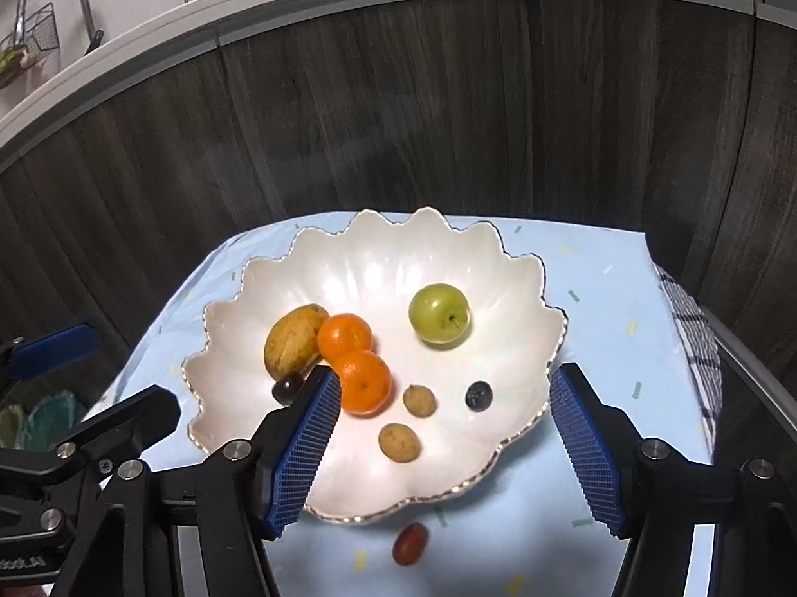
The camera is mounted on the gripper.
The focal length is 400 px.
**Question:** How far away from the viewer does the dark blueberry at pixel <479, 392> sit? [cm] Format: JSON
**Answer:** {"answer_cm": 26.4}

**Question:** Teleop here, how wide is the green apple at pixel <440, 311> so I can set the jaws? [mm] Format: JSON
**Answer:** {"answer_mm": 48}

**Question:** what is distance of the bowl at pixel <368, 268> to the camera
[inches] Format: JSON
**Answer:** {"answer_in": 14.9}

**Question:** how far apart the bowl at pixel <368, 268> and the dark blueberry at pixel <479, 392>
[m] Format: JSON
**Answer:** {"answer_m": 0.173}

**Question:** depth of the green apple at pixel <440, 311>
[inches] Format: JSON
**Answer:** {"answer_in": 11.9}

